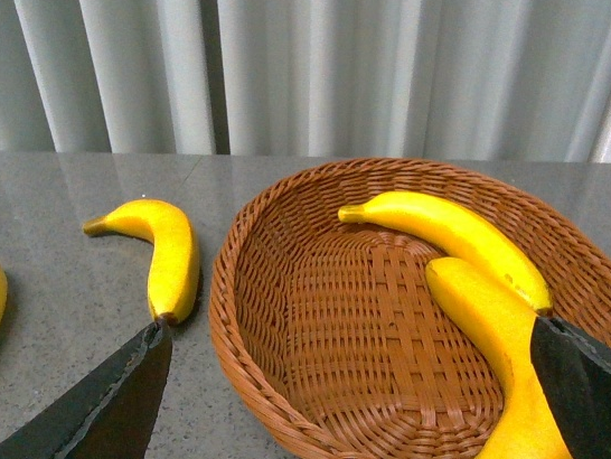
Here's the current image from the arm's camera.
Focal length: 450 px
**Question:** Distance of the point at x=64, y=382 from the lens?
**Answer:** Roughly 11.0 inches.

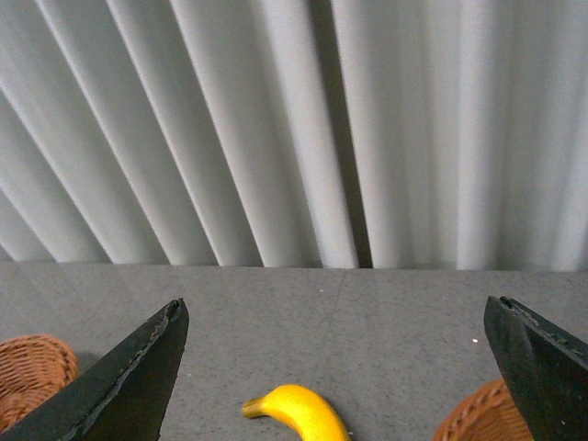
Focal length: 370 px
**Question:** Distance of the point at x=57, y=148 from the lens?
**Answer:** Roughly 22.1 inches.

